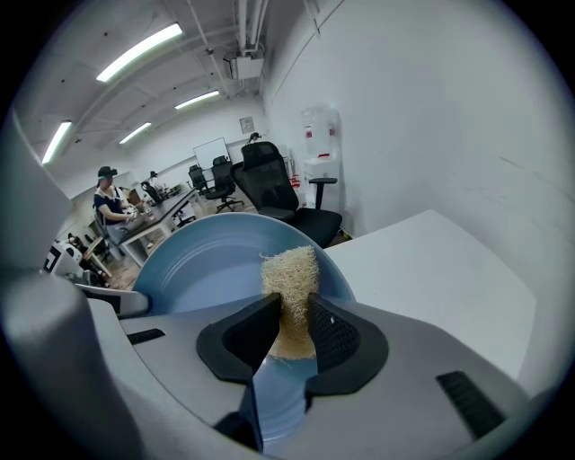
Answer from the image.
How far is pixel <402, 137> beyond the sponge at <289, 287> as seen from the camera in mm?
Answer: 405 mm
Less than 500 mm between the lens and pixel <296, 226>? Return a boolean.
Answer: false
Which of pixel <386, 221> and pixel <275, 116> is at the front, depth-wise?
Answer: pixel <386, 221>
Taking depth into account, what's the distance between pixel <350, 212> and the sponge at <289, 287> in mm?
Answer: 1267 mm
